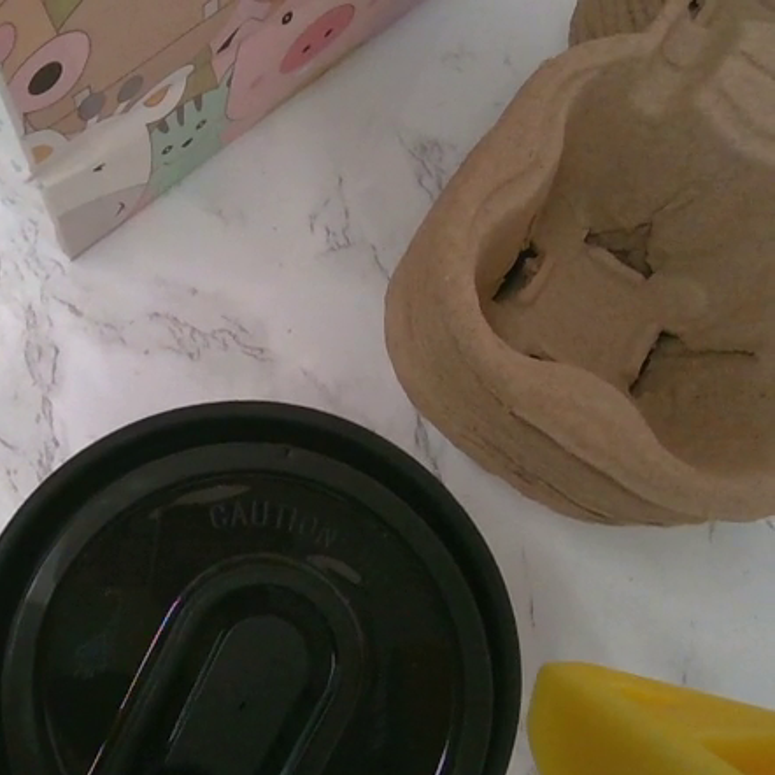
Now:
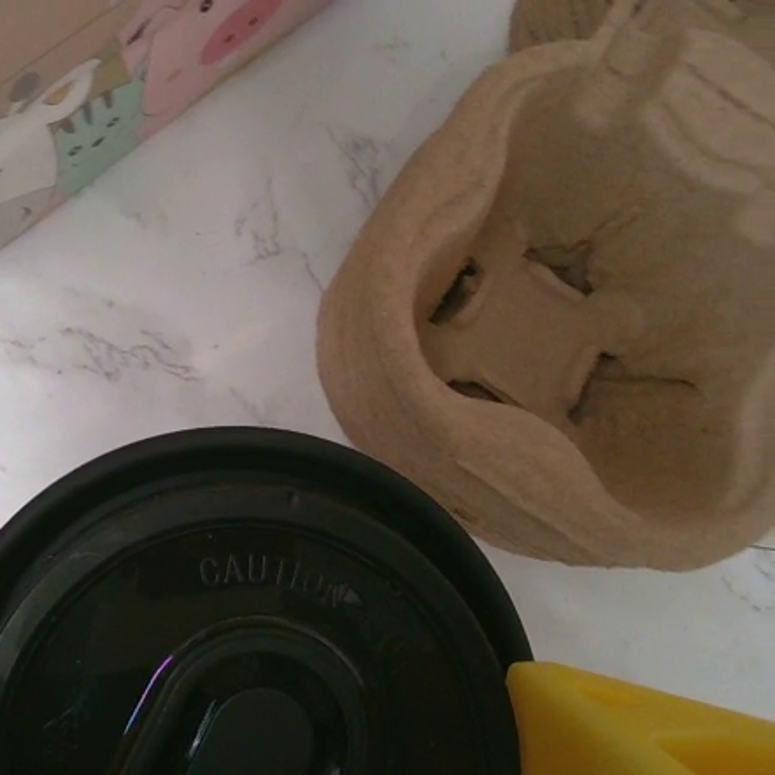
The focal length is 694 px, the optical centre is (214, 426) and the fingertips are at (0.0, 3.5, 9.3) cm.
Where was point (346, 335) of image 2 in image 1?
[412, 305]
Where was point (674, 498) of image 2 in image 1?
[731, 458]
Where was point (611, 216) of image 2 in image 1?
[669, 199]
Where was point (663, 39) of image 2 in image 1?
[719, 32]
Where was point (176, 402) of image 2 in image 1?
[252, 380]
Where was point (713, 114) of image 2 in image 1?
[767, 98]
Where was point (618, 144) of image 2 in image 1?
[674, 130]
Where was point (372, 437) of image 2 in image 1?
[437, 402]
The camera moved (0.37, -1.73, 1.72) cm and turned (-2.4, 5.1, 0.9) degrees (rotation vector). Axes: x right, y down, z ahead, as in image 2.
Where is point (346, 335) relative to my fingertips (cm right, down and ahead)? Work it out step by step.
In image 1: (412, 305)
Lens distortion: small
With the camera's turn undone = (412, 305) rotated by (2.4, -5.1, -0.9) degrees = (346, 275)
Shift in y = 275 - 335 = -60 px
Pixels from centre = 275 - 426 = -151 px
Depth = (focal length * move down - pixels from centre * move ahead) / shift = (694 * (-1.73) - (-151) * 1.72) / (-60) = (-1200.62 - (-259.72)) / (-60) = -940.9 / (-60) = 15.7 cm
Right of the camera = (x - centre x) * depth / focal length = (346 - 214) * 15.7 / 694 = 3.0 cm
Down from the camera = (y - centre y) * depth / focal length = (335 - 426) * 15.7 / 694 = -2.1 cm
Offset = (right, down, depth) - fingertips = (3.0, -2.1, 15.7) - (0.0, 3.5, 9.3) = (3.0, -5.6, 6.4) cm
Is that point where the fingertips would close? no
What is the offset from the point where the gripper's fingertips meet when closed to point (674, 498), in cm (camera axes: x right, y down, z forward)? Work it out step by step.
In image 1: (731, 458)
Lens distortion: small
With the camera's turn undone = (731, 458) rotated by (2.4, -5.1, -0.9) degrees = (641, 421)
Shift in y = 421 - 498 = -77 px
Pixels from centre = 421 - 426 = -5 px
Depth = (focal length * move down - pixels from centre * move ahead) / shift = (694 * (-1.73) - (-5) * 1.72) / (-77) = (-1200.62 - (-8.6)) / (-77) = -1192.02 / (-77) = 15.5 cm
Right of the camera = (x - centre x) * depth / focal length = (674 - 214) * 15.5 / 694 = 10.3 cm
Down from the camera = (y - centre y) * depth / focal length = (498 - 426) * 15.5 / 694 = 1.6 cm
Offset = (right, down, depth) - fingertips = (10.3, 1.6, 15.5) - (0.0, 3.5, 9.3) = (10.3, -1.9, 6.2) cm
Is that point where the fingertips would close? no
